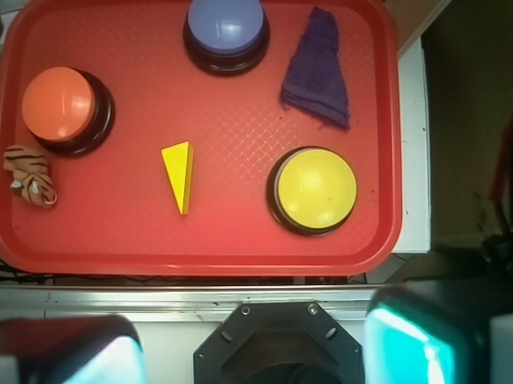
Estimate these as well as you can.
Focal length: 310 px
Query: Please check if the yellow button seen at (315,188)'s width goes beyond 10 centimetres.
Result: No.
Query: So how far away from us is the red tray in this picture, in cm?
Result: 28.8
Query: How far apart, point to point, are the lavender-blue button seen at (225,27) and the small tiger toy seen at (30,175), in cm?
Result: 21.9
